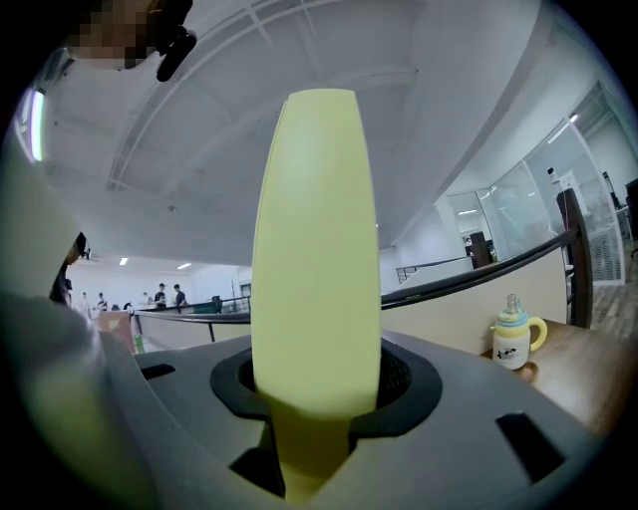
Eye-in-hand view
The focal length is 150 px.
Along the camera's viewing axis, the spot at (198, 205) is 284.5 cm out.
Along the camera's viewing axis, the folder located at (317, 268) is 6.3 cm out.
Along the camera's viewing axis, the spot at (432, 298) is 40.8 cm out.
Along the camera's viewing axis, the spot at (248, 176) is 275.0 cm out.
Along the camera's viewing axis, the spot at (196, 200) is 268.6 cm out.
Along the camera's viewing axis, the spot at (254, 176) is 280.2 cm out.
